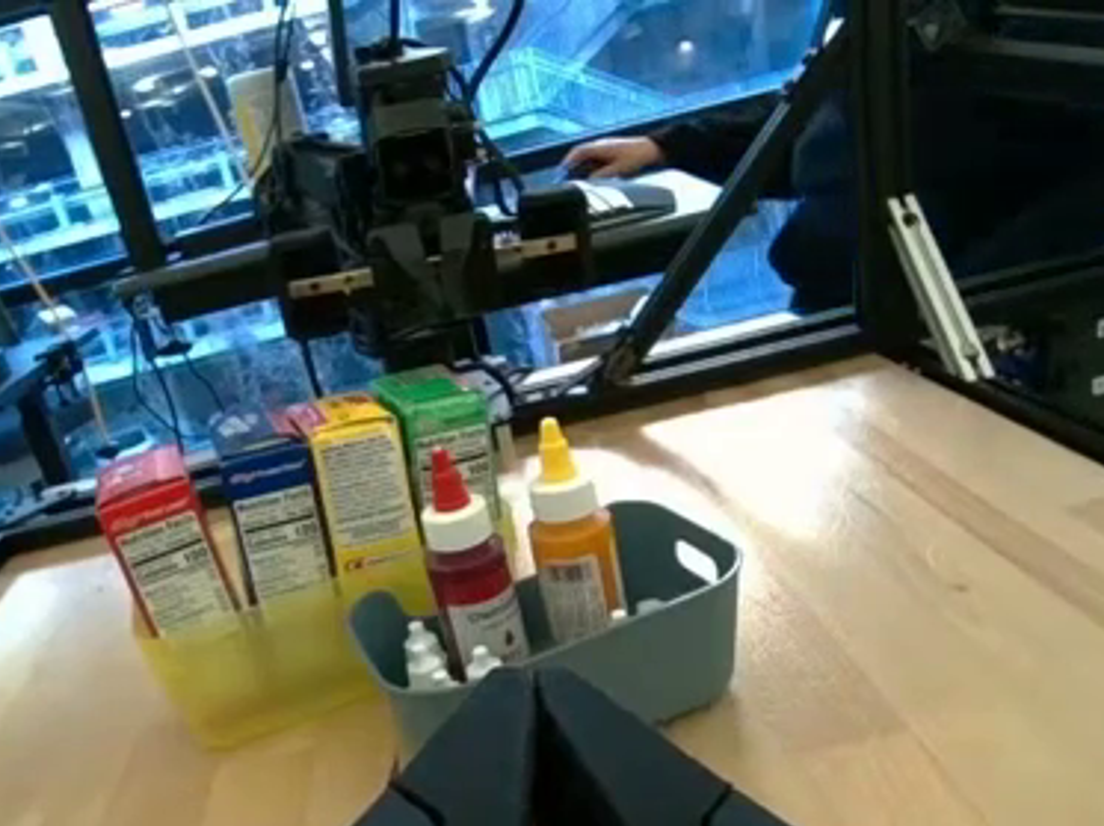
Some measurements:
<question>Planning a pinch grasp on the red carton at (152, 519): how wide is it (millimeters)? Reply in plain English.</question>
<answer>Measured across, the red carton at (152, 519) comes to 42 millimeters.</answer>
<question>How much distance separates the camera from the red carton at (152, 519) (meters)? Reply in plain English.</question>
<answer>The red carton at (152, 519) lies at roughly 0.423 meters from the camera.</answer>
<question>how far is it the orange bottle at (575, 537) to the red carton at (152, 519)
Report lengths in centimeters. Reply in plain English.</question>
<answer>The estimated distance from the red carton at (152, 519) to the orange bottle at (575, 537) is 18.5 centimeters.</answer>
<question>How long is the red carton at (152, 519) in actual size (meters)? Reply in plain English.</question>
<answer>The overall length of the red carton at (152, 519) works out to 0.084 meters.</answer>
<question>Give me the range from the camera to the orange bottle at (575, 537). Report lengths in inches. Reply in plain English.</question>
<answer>The orange bottle at (575, 537) is at a depth of 15.3 inches.</answer>
